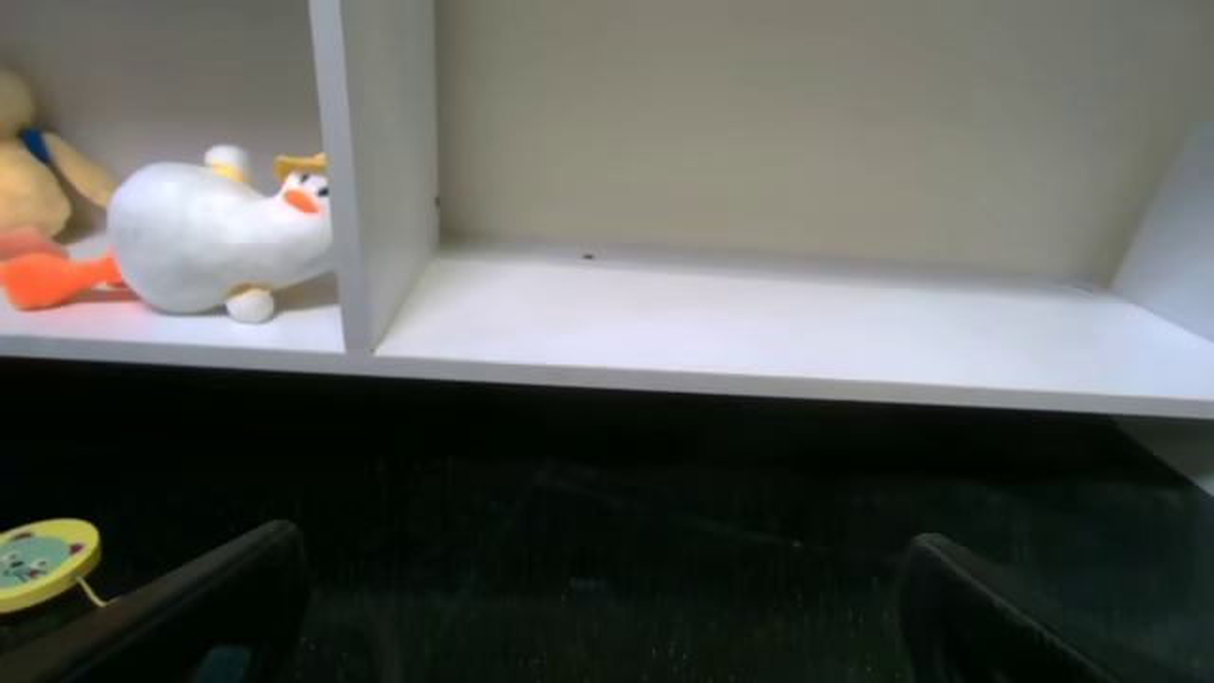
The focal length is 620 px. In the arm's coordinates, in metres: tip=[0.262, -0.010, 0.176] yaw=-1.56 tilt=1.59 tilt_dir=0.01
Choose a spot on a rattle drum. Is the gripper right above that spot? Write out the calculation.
Rattle drum: at (38, 562)
Where the gripper would land: below the image
Offset right in the image ~ -0.265 m
Offset up in the image ~ 0.137 m
Image right, in the arm's axes = (cos(yaw), sin(yaw)) = (cos(-1.56), sin(-1.56)) = (0.011, -1.000)
Image up, in the arm's axes = (-sin(yaw), cos(yaw)) = (1.000, 0.011)
Move = offset right * image right + offset up * image up = -0.265 * (0.011, -1.000) + 0.137 * (1.000, 0.011) = (0.134, 0.267) m
Target = tip + move = (0.262, -0.010) + (0.134, 0.267) = (0.396, 0.257) m
Distance to move = sqrt(0.134**2 + 0.267**2) = 0.299 m
Lined up (within 0.02 m)? 0.299 >= 0.02, so no
